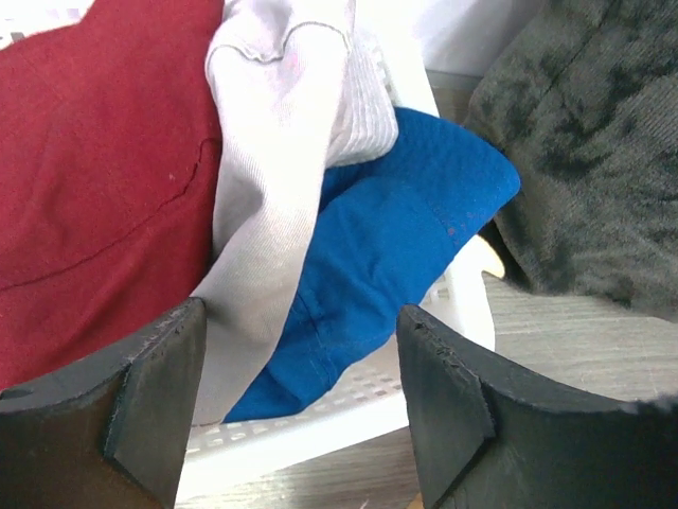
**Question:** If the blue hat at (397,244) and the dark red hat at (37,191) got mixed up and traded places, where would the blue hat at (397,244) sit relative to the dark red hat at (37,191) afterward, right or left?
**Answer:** left

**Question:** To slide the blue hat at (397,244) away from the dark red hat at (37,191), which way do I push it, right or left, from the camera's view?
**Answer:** right

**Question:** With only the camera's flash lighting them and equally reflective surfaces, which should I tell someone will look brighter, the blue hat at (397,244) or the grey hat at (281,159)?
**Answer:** the grey hat

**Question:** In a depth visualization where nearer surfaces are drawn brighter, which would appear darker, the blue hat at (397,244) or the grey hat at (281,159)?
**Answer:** the blue hat

